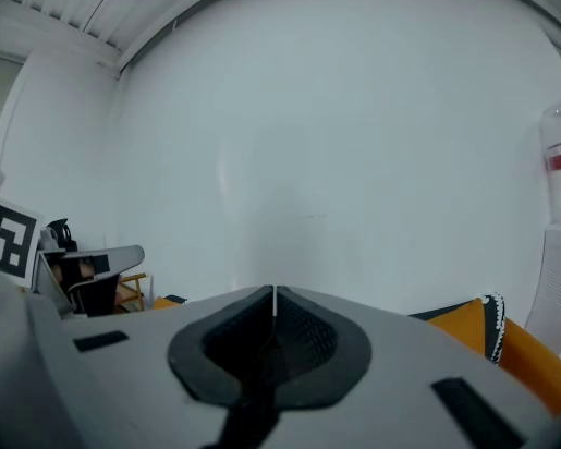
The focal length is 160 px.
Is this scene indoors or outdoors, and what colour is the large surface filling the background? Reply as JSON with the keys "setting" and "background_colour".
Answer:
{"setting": "indoors", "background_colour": "white"}
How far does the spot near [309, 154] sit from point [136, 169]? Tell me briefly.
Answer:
Looks like 1.041 m.
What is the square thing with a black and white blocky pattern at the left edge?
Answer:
It is a printed square marker, like the tags that cameras use for tracking.
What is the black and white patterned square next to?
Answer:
It is next to a grey and black object on its right.
